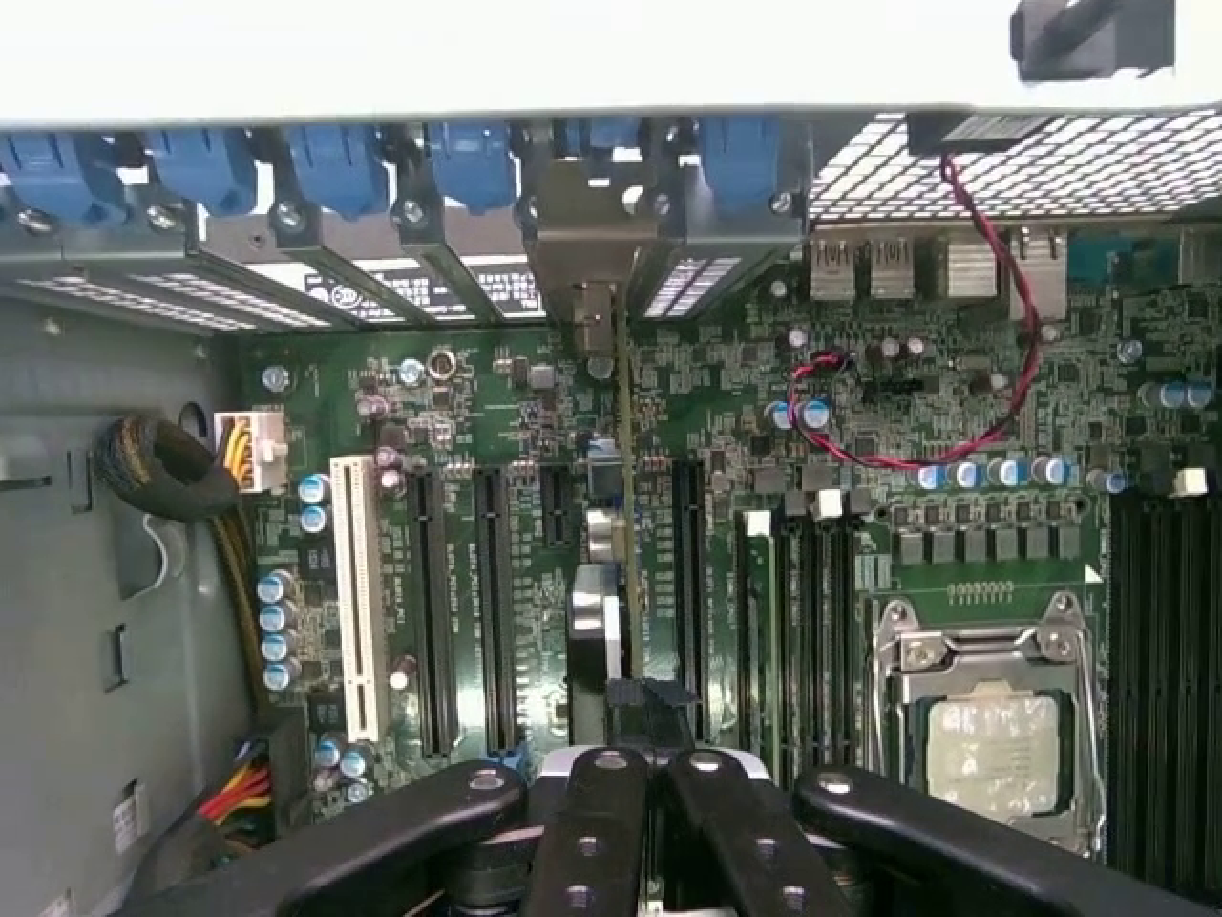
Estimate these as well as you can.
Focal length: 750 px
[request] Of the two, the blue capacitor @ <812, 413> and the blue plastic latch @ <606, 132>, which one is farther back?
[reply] The blue capacitor.
